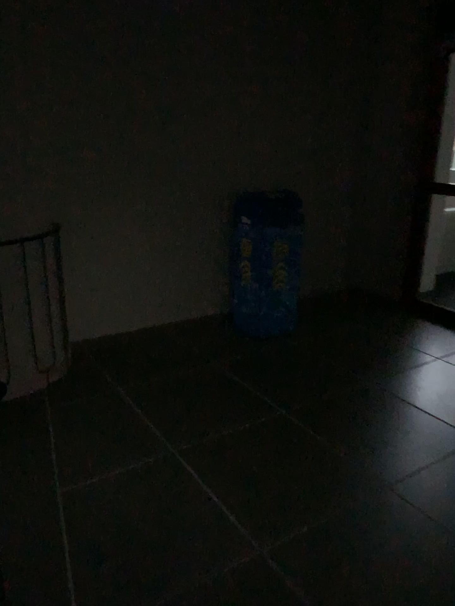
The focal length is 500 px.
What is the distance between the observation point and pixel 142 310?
375 centimetres

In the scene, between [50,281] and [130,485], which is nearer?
[130,485]

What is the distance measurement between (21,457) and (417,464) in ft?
6.10

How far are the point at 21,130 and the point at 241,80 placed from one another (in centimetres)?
159

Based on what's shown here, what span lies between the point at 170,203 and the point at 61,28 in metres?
1.26

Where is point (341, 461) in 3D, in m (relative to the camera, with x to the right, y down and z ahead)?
(0.54, 0.78, 2.37)

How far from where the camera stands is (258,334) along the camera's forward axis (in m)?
3.78

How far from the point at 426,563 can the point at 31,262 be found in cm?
270

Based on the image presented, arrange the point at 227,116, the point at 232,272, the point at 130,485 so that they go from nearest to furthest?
the point at 130,485, the point at 227,116, the point at 232,272

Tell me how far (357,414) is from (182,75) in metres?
2.46

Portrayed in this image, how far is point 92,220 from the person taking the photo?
11.0 ft

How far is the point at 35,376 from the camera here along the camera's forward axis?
3.42m

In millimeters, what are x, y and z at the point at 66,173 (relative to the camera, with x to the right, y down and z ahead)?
(-1013, -782, 3191)

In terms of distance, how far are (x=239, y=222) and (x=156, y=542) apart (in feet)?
7.81

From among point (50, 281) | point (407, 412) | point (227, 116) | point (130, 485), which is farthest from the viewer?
point (227, 116)

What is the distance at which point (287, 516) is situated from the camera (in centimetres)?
202

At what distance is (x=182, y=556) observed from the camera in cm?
183

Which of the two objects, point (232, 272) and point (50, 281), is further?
point (232, 272)

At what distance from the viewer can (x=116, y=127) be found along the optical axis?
3273 mm

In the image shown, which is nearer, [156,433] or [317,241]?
[156,433]

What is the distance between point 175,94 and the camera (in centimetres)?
342

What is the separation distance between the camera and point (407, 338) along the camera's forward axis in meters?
3.84

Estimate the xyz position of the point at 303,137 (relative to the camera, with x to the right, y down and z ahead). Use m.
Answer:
(0.62, -1.28, 4.07)
